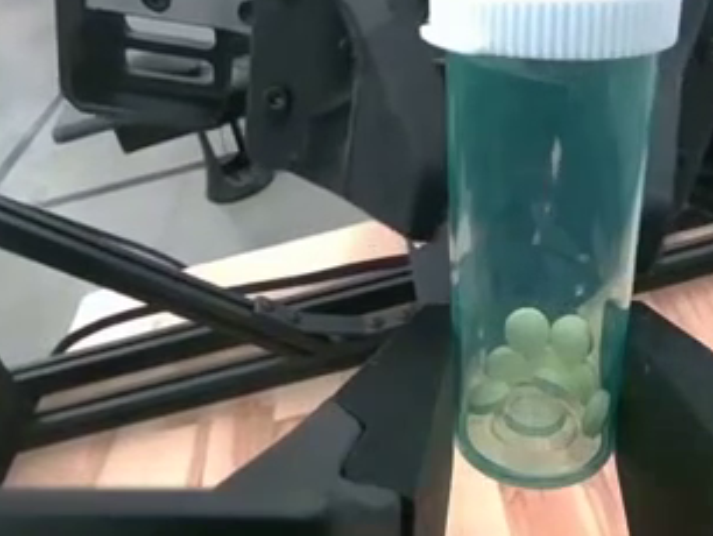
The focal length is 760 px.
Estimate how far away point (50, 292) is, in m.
2.011
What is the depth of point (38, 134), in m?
2.922
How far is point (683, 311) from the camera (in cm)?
49.1
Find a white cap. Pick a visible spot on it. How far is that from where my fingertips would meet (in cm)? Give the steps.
Where the fingertips would meet: pixel (509, 329), depth ≈ 10.9 cm
White cap: pixel (562, 8), depth ≈ 7.3 cm
Forward = object depth − fingertip depth = 7.3 − 10.9 = -3.6 cm
Right of the fingertips ≈ 0.2 cm
Down from the fingertips ≈ -3.7 cm
Distance = √(forward² + right² + down²) = √((-3.6)² + 0.2² + (-3.7)²) = 5.2 cm
